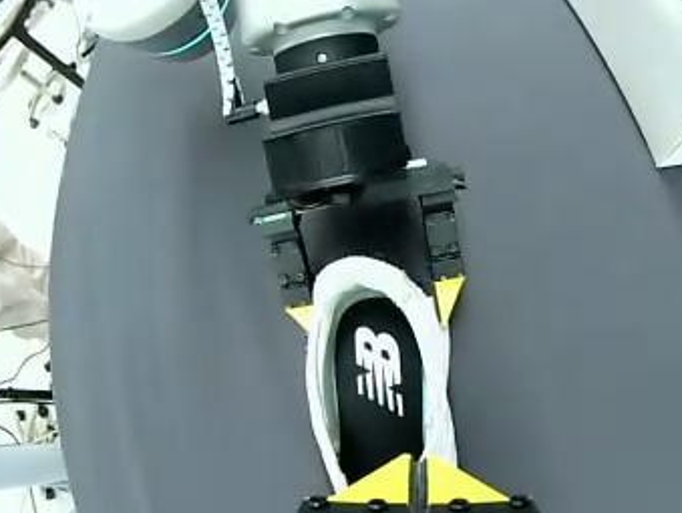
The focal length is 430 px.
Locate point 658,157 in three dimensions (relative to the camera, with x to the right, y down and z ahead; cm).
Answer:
(26.1, -9.3, 27.6)

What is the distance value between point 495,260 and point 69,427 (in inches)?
19.04

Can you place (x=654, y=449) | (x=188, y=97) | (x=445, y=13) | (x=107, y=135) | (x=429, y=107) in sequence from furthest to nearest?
(x=107, y=135), (x=188, y=97), (x=445, y=13), (x=429, y=107), (x=654, y=449)

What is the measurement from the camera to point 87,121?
1.703ft

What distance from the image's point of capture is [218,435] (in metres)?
0.331

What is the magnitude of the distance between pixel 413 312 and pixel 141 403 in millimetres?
291

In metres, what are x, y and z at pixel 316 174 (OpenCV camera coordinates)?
(-0.013, -0.041, 0.210)

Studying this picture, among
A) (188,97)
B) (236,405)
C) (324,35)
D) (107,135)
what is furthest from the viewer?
(107,135)

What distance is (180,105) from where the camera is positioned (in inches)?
17.90

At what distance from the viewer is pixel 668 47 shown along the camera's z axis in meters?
0.211

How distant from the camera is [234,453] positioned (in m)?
0.322

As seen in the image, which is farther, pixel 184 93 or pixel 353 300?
pixel 184 93

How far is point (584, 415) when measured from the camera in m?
0.254

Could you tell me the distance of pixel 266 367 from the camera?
33.4 centimetres

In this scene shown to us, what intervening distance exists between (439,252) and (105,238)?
1.234ft

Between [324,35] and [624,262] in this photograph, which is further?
[624,262]

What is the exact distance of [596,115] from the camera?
1.023 feet

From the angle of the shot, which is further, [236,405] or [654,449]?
[236,405]

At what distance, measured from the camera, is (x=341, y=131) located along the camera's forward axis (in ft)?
0.671

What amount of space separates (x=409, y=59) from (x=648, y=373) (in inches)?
13.89

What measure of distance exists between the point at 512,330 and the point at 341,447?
0.149 meters

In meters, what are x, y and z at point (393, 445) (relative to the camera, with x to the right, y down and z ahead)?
(0.031, 0.124, 0.256)

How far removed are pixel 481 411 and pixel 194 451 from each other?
0.251 m
